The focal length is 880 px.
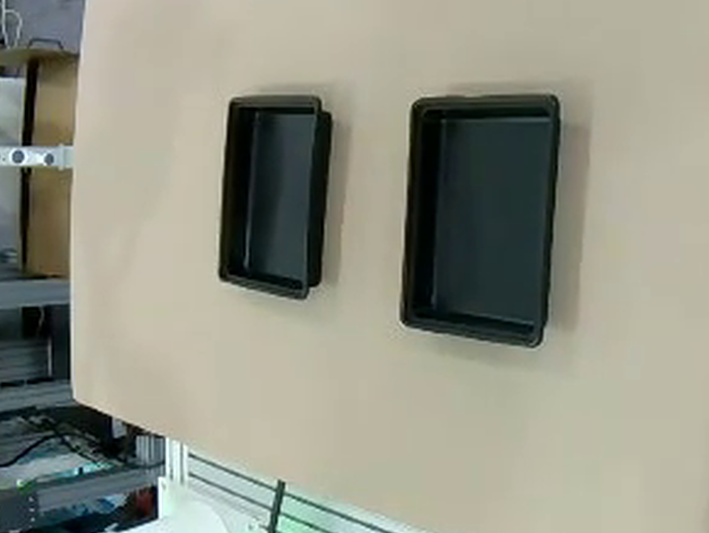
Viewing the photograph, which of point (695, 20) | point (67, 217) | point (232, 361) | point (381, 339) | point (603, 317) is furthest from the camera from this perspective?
point (67, 217)

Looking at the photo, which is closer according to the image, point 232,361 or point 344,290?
point 344,290

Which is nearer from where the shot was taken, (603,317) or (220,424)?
(603,317)

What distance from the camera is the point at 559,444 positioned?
661mm

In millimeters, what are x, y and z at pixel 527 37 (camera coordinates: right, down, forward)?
(135, -185, 673)

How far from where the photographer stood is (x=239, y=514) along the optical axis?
1164mm

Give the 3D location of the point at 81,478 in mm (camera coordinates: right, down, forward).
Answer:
(-775, 575, 2314)

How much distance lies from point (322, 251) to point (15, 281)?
1511 millimetres

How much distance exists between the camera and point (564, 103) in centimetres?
65.2

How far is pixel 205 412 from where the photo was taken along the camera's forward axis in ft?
3.223

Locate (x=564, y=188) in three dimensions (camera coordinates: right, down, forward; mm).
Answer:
(159, -61, 654)

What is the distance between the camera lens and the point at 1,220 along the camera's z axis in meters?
2.590

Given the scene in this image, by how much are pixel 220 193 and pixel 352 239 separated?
0.207 metres

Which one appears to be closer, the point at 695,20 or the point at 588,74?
the point at 695,20

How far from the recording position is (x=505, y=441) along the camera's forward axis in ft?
2.287

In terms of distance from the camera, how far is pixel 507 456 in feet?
2.280

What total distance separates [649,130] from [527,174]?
0.109 meters

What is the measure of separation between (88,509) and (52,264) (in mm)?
798

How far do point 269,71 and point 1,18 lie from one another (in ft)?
9.973

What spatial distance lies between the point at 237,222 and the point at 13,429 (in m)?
1.827

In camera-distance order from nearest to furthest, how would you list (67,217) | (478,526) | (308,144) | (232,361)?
1. (478,526)
2. (308,144)
3. (232,361)
4. (67,217)

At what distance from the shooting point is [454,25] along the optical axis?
722 millimetres

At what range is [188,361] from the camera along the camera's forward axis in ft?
3.271
